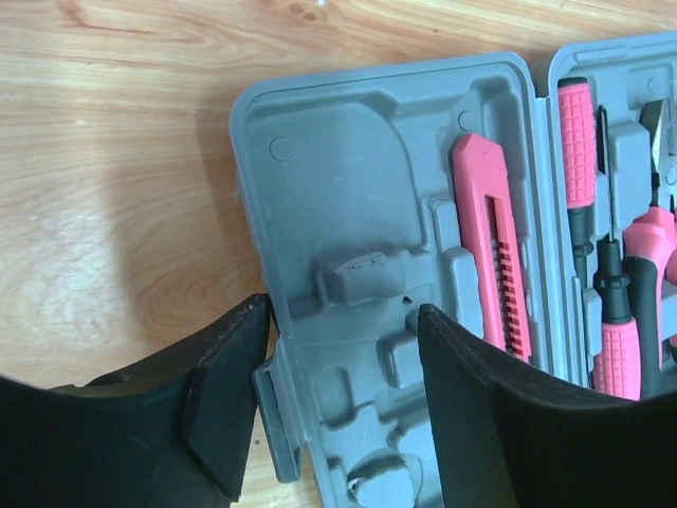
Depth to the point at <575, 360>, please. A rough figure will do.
Measured from the camera, the point at <575, 360> is 7in away.

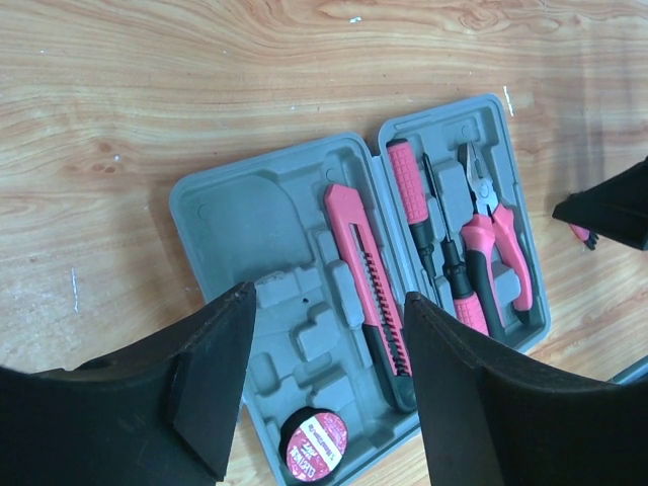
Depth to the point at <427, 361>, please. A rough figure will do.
Measured from the camera, the point at <427, 361> is 4in away.

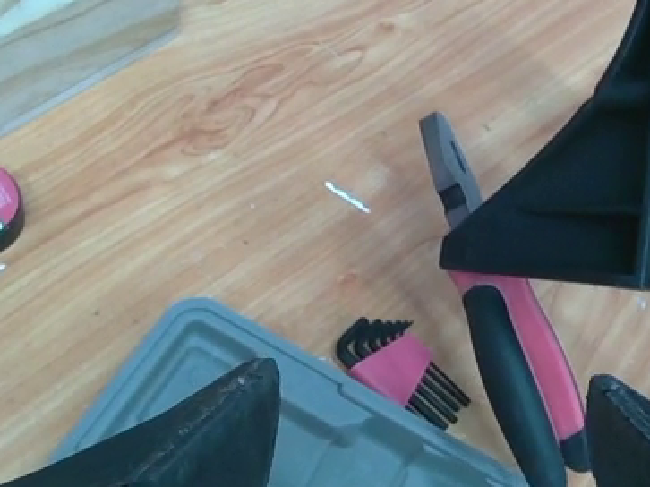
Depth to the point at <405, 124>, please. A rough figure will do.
Measured from the camera, the point at <405, 124> is 16in away.

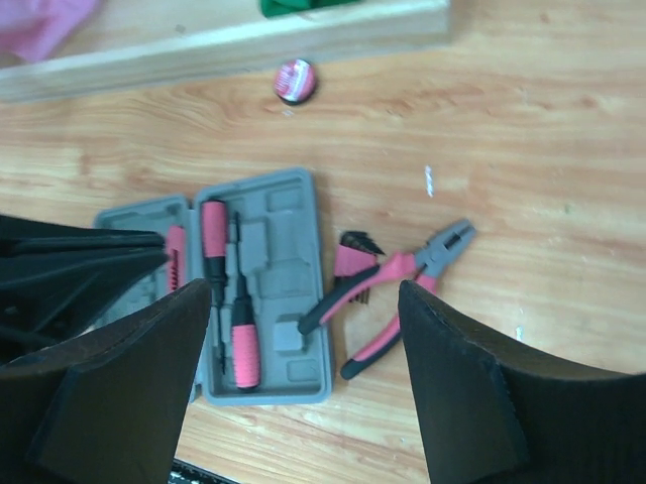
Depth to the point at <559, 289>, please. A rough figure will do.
Measured from the camera, the point at <559, 289> is 12in away.

